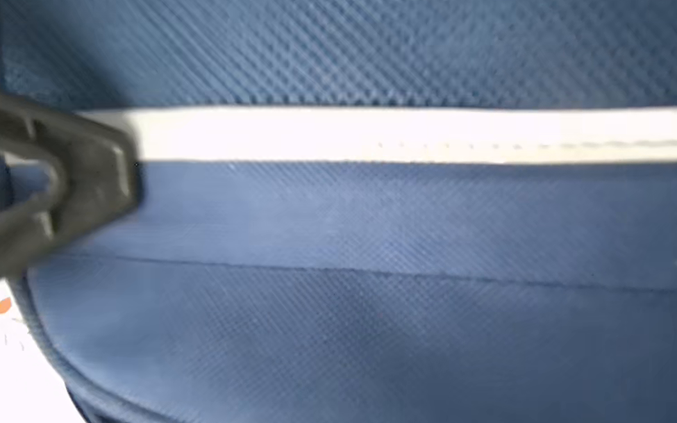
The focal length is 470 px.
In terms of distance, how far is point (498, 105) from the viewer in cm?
6.8

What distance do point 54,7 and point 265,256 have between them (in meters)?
0.058

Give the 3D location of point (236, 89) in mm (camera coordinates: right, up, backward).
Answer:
(-17, 18, -82)

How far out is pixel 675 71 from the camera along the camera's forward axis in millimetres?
61

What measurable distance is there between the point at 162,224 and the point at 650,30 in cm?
8.5

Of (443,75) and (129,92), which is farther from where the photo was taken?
(129,92)

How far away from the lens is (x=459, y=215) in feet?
0.241

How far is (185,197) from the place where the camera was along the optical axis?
0.291ft

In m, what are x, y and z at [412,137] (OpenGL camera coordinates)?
(0.011, 0.010, -0.072)

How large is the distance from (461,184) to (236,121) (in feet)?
0.127

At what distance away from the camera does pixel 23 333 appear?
24.2 centimetres

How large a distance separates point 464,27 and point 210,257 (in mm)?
61

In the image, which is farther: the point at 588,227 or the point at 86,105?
the point at 86,105

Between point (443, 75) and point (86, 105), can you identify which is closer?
point (443, 75)

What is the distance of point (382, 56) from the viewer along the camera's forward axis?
73 millimetres

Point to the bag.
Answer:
(510, 337)

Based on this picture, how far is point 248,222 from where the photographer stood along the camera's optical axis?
3.43 inches

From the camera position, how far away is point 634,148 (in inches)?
2.49
